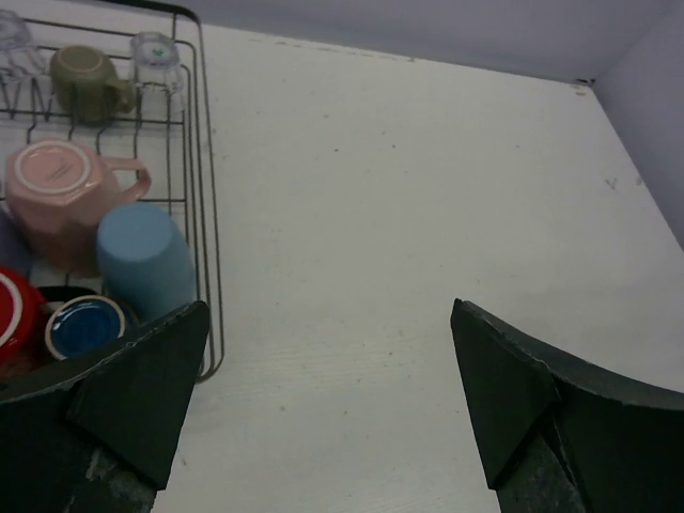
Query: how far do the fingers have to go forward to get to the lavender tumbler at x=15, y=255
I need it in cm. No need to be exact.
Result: 15 cm
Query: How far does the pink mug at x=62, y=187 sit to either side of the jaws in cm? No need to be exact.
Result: 20 cm left
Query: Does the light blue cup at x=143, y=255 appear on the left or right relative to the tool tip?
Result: Left
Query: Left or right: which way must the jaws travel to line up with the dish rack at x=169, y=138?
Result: Left
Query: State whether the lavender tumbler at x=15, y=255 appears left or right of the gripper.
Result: Left
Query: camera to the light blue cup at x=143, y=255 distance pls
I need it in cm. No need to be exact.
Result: 30 cm
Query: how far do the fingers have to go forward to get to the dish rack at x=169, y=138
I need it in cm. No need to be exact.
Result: 36 cm
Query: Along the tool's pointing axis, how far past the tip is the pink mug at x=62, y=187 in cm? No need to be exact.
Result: 16 cm
